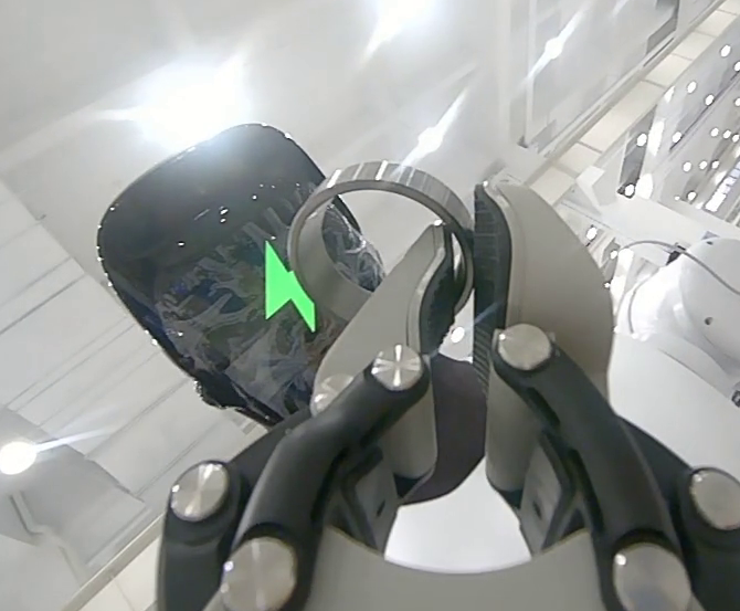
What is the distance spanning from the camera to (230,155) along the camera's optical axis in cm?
35.3

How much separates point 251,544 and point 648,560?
0.152 ft

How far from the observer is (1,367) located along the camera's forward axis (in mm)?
3059

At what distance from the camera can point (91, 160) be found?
2.77 meters

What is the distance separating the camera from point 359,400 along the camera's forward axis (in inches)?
3.34

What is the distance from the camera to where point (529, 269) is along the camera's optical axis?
95 millimetres

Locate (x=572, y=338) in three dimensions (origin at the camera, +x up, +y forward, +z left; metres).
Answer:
(-0.006, 0.091, -0.039)

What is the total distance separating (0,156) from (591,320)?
3086 millimetres

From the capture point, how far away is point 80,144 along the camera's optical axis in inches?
106.14

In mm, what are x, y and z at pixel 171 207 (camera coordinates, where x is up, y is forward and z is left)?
(67, 344, 123)

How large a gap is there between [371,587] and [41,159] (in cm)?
310.4

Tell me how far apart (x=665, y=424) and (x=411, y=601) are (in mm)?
314

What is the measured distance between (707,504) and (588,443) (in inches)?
0.65

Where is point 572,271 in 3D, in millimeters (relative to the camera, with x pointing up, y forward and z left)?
(7, 94, -41)

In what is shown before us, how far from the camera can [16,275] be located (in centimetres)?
281.6

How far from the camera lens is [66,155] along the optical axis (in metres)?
2.69

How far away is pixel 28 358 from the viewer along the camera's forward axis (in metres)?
3.10
